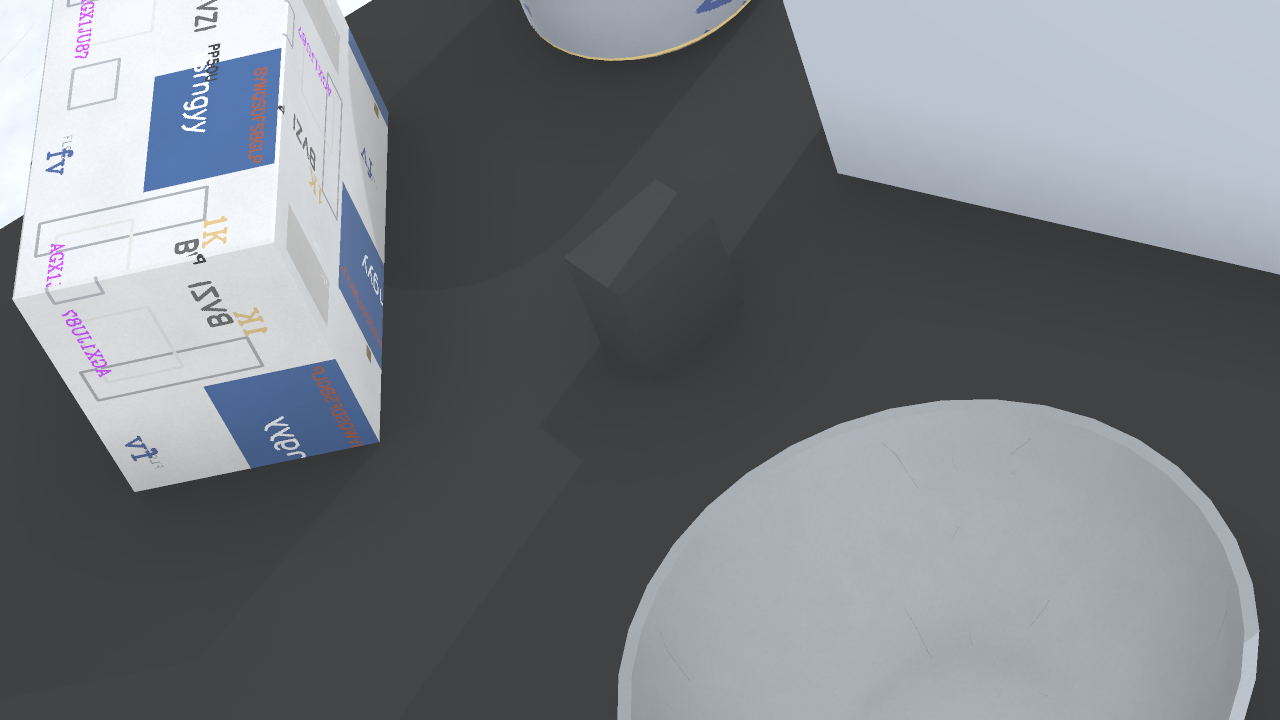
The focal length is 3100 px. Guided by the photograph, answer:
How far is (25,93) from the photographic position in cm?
198.1

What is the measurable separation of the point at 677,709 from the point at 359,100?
0.23 m

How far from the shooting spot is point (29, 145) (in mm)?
1947

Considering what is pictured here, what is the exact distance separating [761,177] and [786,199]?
0.038 ft

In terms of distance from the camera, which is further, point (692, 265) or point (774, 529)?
point (692, 265)

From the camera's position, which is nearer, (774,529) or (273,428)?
(774,529)

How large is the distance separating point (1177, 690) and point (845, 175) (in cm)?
19.7

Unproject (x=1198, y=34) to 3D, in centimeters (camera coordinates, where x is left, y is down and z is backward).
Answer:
(-12.5, -7.3, -69.4)

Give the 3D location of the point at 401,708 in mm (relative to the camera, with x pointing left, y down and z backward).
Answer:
(56, 82, -733)

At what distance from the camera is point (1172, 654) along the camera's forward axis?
66.7cm

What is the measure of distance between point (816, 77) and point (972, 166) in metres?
0.04

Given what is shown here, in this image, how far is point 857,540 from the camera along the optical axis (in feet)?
2.31

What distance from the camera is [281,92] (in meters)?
0.77

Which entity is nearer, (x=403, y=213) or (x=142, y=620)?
(x=142, y=620)

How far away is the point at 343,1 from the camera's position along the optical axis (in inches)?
76.99

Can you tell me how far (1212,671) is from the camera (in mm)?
651

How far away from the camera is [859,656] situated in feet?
2.30

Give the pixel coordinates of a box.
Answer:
[208,231]
